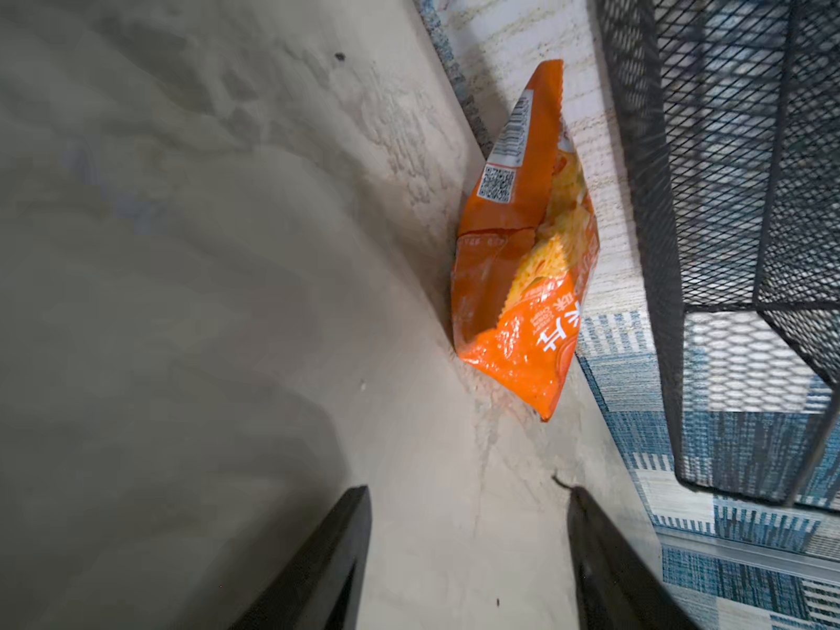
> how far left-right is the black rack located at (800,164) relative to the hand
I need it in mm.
Right by 176 millimetres
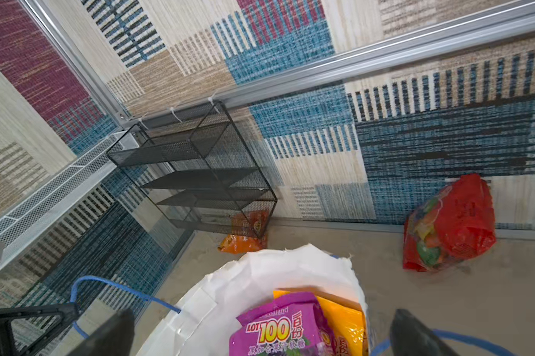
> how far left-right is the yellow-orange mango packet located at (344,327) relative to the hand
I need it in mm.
Right by 106 millimetres
